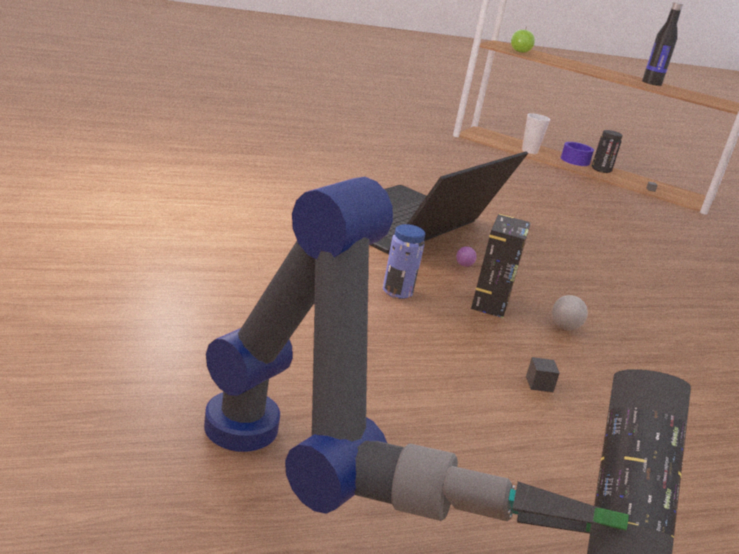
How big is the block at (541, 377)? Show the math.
True size ≈ 5.3 cm
Edges: (540, 390), (544, 358)
Size in the image = √((544 − 540)² + (390 − 358)²) = 32 px
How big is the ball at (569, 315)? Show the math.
True size ≈ 6.5 cm
Edges: (569, 295), (569, 330)
Size in the image = 330 − 295 = 35 px
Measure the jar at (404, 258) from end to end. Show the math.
True size ≈ 14.2 cm
Edges: (396, 298), (411, 225)
Size in the image = √((411 − 396)² + (298 − 225)²) = 75 px
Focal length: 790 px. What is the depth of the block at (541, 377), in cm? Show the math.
Depth = focal length × true size ÷ size in the image = 790 × 5.3 ÷ 32 = 130.8 cm
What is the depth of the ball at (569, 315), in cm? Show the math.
Depth = focal length × true size ÷ size in the image = 790 × 6.5 ÷ 35 = 146.7 cm
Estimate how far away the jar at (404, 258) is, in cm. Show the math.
Depth = focal length × true size ÷ size in the image = 790 × 14.2 ÷ 75 = 149.6 cm
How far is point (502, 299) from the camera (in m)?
1.50
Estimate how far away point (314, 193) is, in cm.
83.8
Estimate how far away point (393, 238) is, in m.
1.48
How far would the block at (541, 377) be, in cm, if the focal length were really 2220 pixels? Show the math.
Depth = focal length × true size ÷ size in the image = 2220 × 5.3 ÷ 32 = 367.7 cm
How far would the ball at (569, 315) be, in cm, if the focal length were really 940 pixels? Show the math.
Depth = focal length × true size ÷ size in the image = 940 × 6.5 ÷ 35 = 174.6 cm
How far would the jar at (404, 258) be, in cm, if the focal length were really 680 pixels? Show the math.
Depth = focal length × true size ÷ size in the image = 680 × 14.2 ÷ 75 = 128.7 cm
